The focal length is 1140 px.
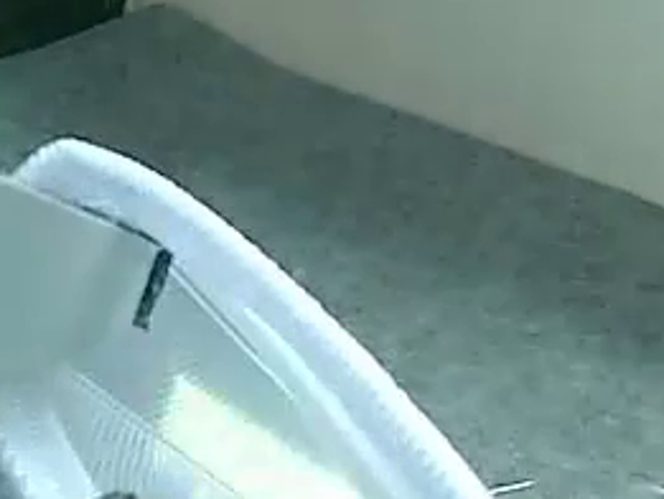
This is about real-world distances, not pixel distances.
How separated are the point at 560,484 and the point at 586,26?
0.236 m

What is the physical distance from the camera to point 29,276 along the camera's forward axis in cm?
12.6

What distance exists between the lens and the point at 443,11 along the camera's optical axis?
583 millimetres

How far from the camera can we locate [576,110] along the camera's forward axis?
1.810 feet

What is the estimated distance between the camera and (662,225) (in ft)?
1.697

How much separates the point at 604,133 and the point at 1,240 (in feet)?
1.506

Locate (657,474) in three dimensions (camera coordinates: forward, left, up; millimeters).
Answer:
(381, -105, -73)

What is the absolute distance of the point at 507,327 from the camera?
0.451 m

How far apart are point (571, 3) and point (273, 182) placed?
156 millimetres

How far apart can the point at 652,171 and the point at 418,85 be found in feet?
0.444

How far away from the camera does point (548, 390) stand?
0.418 m

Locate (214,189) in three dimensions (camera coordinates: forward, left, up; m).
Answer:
(0.548, 0.056, 0.029)

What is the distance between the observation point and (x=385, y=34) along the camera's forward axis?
61.6cm

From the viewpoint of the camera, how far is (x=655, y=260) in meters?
0.492

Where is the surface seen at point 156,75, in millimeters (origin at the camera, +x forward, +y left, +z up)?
(667, 102, 102)

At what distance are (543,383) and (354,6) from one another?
276mm

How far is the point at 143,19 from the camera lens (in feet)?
2.447
